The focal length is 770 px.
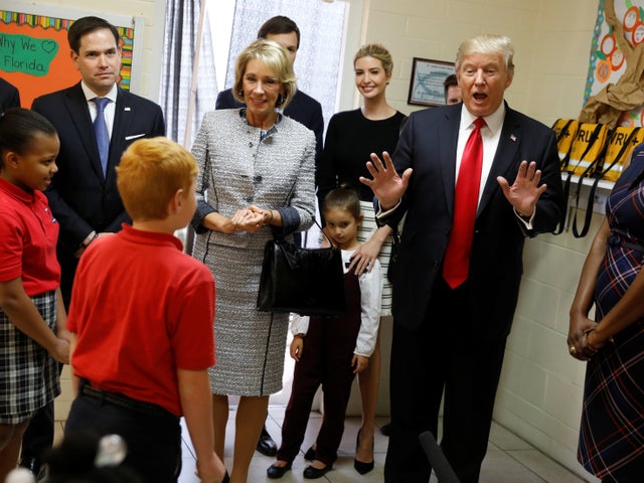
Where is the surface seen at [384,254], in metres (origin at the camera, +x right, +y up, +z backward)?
(0.29, -0.06, -3.51)

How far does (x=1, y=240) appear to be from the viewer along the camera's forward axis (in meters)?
2.28

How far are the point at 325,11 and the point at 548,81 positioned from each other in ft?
4.16

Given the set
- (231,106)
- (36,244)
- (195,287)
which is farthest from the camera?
(231,106)

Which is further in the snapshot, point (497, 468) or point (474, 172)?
point (497, 468)

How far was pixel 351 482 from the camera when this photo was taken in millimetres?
3370

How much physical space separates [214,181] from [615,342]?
147 cm

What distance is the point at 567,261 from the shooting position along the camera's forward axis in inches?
150

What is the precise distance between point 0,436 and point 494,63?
2.00 meters

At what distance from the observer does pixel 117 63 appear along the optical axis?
3.00 m

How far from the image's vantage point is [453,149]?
2.70 meters

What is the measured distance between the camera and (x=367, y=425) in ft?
11.8

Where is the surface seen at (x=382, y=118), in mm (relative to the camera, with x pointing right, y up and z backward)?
(281, 570, -3570)

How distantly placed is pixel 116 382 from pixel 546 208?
5.09 ft

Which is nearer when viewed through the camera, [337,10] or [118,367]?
[118,367]

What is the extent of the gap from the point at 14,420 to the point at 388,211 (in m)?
1.39

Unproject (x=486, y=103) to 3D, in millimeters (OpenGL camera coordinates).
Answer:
(564, 474, -2641)

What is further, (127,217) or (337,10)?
(337,10)

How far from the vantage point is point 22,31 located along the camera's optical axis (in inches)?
133

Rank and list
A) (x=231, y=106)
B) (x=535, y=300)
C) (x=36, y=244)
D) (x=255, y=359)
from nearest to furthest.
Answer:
(x=36, y=244) → (x=255, y=359) → (x=231, y=106) → (x=535, y=300)

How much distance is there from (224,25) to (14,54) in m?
1.23

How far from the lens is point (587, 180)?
3.54 meters

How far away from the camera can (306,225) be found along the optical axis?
113 inches
